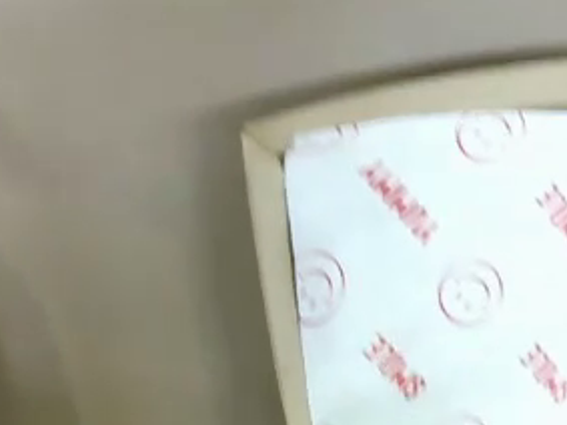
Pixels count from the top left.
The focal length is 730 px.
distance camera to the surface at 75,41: 0.172 m
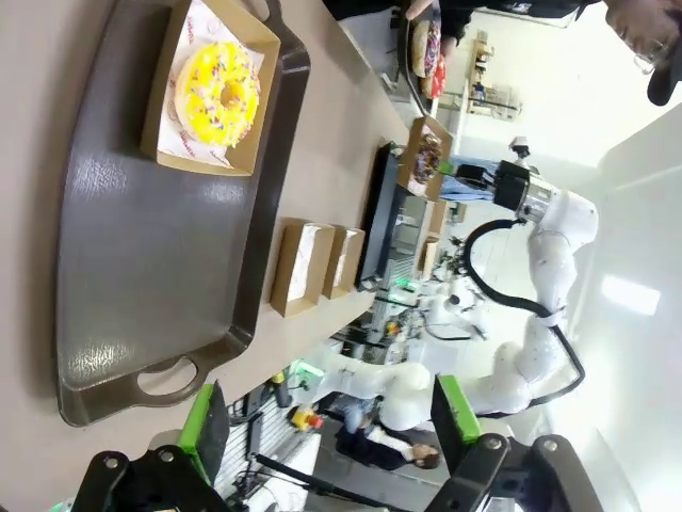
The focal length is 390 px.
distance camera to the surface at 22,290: 0.197 m
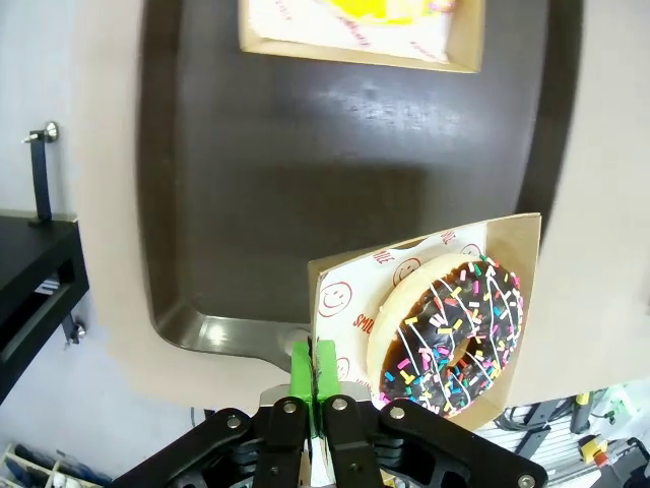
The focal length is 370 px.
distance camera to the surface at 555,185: 0.225 m
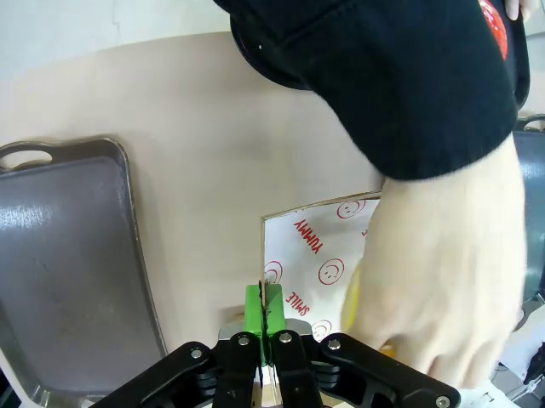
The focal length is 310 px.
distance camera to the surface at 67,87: 0.276 m
